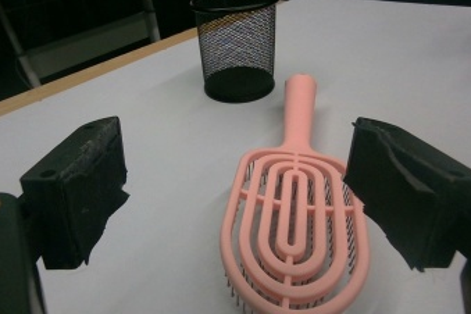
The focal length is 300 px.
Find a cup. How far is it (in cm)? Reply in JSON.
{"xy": [234, 11], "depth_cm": 27.2}
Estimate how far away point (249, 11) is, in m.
0.274
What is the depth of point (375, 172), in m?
0.085
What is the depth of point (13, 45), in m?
1.378
